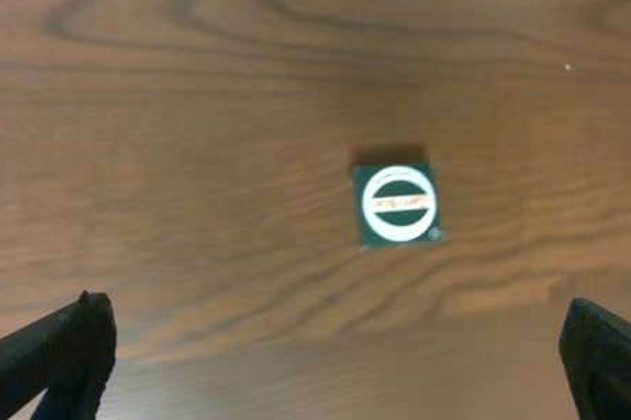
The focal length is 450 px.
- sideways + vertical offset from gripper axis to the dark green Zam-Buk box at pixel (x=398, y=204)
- It's 4.5 cm to the right and 9.6 cm down.
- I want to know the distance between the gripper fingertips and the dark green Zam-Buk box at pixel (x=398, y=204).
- 25.0 cm in a straight line.
